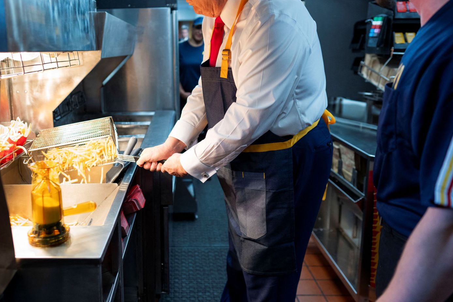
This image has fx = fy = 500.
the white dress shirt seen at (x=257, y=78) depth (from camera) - 1.528 m.
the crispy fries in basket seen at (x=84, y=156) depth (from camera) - 1.825 m.
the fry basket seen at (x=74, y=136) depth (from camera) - 1.977 m.
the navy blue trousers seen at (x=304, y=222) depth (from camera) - 1.760 m.
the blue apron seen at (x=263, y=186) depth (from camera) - 1.653 m.
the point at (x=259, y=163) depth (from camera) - 1.658 m.
